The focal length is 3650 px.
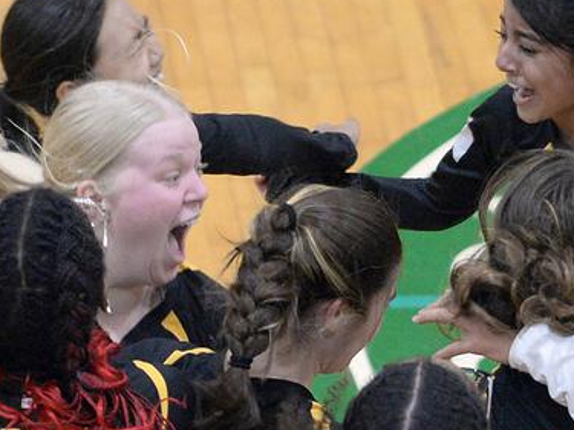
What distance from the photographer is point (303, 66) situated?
12054 mm

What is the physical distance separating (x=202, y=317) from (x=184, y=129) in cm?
41

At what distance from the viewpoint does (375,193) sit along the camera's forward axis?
7.65 metres

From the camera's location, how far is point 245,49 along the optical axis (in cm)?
1213

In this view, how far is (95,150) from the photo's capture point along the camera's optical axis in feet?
20.9

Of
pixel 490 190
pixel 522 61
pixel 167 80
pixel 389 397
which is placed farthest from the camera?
pixel 167 80

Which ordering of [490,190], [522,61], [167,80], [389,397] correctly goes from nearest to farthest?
[389,397]
[490,190]
[522,61]
[167,80]

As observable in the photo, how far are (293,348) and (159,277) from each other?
2.48 ft

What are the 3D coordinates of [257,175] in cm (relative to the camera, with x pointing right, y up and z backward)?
(-6, 8, -760)

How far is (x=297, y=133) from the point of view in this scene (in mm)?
7497

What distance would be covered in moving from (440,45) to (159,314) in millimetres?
5806

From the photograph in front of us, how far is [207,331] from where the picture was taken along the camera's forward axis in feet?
22.1

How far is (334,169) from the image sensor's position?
7.54 m

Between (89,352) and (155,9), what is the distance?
7.26 metres

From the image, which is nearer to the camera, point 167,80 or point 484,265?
point 484,265

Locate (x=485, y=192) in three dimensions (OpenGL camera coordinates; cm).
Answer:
(32, 4, -591)

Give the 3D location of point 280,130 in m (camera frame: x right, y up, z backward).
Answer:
(-0.01, 0.17, -7.49)

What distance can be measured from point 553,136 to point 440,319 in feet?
6.48

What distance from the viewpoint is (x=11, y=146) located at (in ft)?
23.4

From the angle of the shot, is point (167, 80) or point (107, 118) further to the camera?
point (167, 80)

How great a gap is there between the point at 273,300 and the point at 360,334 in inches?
15.4

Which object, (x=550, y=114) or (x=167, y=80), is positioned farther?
(x=167, y=80)

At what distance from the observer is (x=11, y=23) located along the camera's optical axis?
7.46 metres
